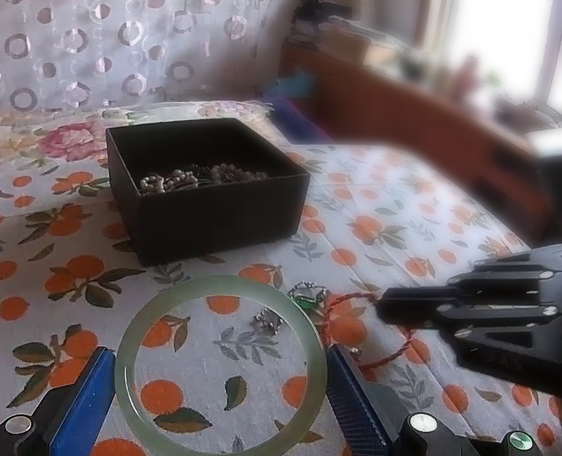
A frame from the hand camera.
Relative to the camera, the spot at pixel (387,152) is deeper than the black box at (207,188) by 30 centimeters.
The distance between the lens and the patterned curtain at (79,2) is 145 centimeters.
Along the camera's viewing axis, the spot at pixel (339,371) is 10 centimeters out.
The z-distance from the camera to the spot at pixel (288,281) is 25 centimeters.
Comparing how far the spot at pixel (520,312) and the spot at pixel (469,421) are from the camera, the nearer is the spot at pixel (520,312).
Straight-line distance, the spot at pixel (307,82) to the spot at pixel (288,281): 190 centimeters.
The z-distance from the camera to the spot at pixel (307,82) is 194 centimeters.
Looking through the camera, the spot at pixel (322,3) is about 191 centimeters away.
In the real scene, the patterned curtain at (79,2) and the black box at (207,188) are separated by 196 centimeters, point to point.
